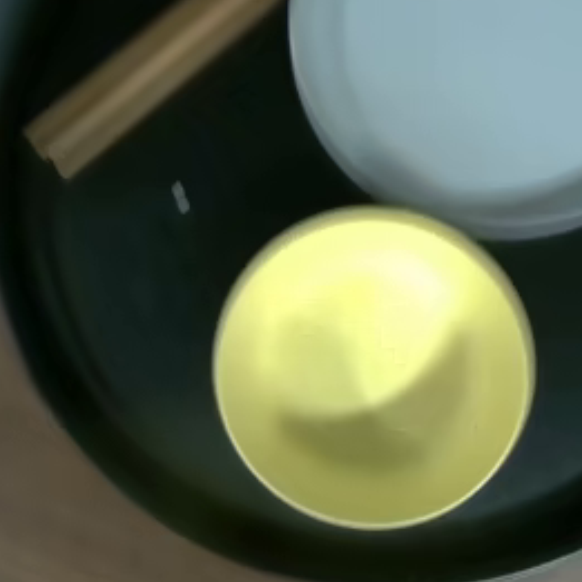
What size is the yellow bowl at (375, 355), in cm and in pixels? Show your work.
Physical span ≈ 12.2 cm
Edges: (260, 254), (487, 481)
Apparent span = sqrt((487 - 260)^2 + (481 - 254)^2) = 321 px
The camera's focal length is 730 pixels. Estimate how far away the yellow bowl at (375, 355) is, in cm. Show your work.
Distance = focal length * physical span / apparent span = 730 * 12.2 / 321 = 27.7 cm
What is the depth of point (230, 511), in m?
0.324
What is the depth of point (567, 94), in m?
0.325
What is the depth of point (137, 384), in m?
0.338
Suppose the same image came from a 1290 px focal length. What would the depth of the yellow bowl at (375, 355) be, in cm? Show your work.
Distance = focal length * physical span / apparent span = 1290 * 12.2 / 321 = 49.0 cm
